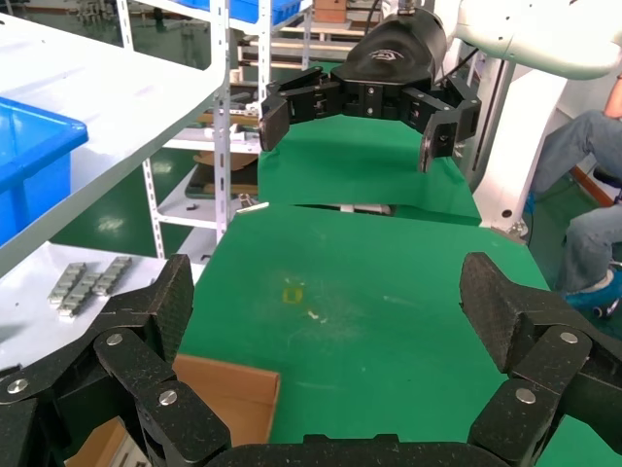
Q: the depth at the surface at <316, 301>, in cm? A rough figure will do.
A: Depth: 68 cm.
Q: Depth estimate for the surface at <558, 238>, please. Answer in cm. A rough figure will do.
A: About 252 cm.
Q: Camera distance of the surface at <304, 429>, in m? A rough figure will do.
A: Approximately 0.49 m.
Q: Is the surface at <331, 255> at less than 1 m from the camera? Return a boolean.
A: True
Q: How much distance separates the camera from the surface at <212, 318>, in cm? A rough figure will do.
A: It's about 63 cm away.
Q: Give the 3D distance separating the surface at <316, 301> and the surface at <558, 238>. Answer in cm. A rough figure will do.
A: Close to 233 cm.
